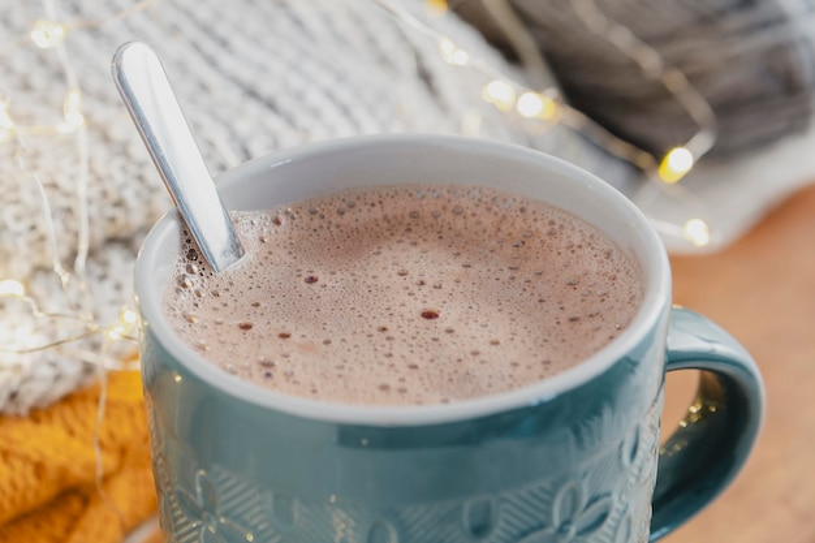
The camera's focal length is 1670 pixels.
The estimate for the length of the mug rim @ [409, 412] is 8.2 cm.
The actual length of the hot chocolate @ [406, 294] is close to 8.4 cm.
From the camera's viewpoint, the farther of the mug rim @ [409, 412] and the metal spoon @ [175, 151] is the metal spoon.
